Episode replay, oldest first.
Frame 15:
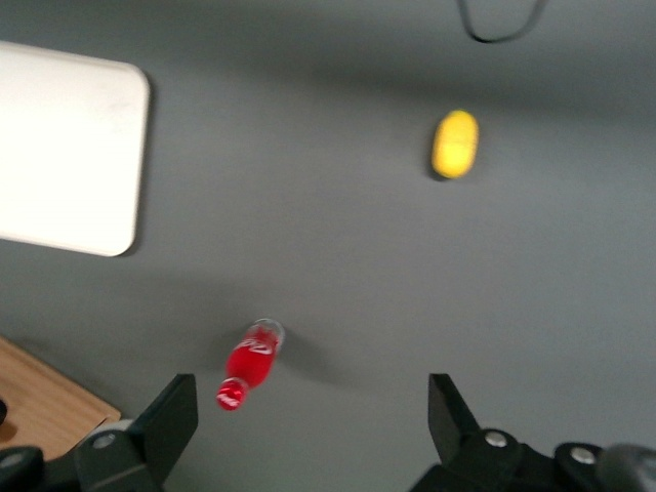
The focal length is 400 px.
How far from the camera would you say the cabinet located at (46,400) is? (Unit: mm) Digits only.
558
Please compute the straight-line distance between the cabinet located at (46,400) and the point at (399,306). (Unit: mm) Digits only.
524
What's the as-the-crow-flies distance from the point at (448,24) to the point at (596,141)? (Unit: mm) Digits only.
263
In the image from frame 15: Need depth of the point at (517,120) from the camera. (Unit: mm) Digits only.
544
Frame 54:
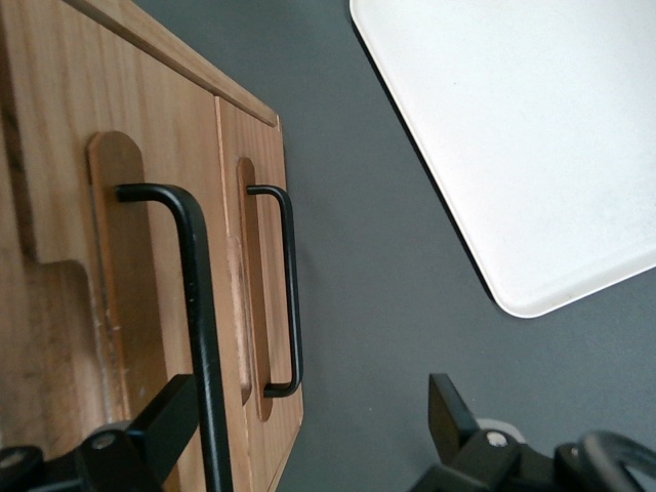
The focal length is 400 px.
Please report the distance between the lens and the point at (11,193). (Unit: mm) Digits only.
116
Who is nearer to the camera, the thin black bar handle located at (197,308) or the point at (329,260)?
thin black bar handle located at (197,308)
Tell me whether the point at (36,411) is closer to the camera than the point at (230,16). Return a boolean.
true
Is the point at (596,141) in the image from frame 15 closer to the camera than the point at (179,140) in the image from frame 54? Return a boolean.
false
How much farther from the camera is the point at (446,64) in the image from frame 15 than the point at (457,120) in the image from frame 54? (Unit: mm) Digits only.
141
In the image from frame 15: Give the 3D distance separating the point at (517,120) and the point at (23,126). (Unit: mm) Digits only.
697
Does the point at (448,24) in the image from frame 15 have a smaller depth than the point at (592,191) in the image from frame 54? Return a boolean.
false
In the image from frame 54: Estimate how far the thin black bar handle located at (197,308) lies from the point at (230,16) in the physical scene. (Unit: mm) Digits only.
378
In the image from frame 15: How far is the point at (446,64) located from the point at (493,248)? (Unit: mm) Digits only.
266
